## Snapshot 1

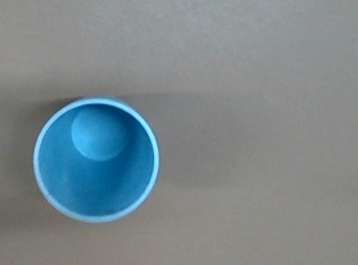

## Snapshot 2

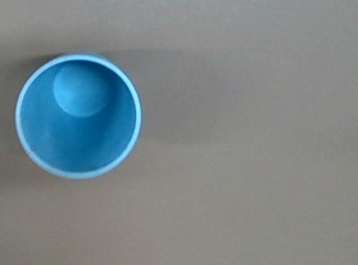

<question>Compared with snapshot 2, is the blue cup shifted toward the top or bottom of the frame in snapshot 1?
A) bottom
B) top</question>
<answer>A) bottom</answer>
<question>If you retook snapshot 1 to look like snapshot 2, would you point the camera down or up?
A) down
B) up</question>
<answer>A) down</answer>
